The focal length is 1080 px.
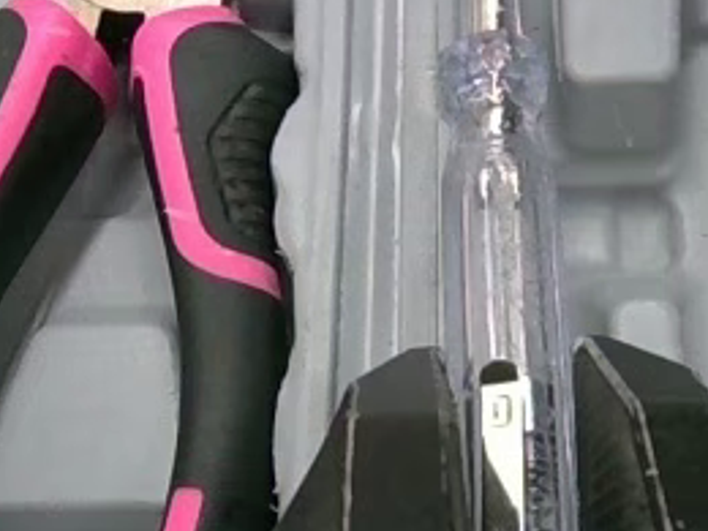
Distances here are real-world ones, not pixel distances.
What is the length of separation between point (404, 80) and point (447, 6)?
0.013 metres

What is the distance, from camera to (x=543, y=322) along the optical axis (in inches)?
4.45

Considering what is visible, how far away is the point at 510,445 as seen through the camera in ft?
0.317

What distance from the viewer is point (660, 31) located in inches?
5.81

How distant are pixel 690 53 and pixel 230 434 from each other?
91 mm

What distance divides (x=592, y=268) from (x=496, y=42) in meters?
0.034

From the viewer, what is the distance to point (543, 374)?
4.18 inches

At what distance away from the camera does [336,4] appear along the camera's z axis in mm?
155

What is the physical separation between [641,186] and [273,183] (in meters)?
0.052

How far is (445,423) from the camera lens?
0.267ft

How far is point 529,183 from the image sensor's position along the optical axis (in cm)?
12.5

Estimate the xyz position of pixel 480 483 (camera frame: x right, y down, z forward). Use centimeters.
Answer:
(1.1, 2.0, 9.5)

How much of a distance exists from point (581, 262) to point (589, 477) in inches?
2.65

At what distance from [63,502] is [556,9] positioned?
0.095 m

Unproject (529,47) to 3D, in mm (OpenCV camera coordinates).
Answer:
(22, -27, 137)

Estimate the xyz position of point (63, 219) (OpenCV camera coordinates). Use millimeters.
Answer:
(-41, -6, 161)

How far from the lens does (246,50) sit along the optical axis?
153 mm

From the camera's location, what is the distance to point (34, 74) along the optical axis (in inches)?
6.00
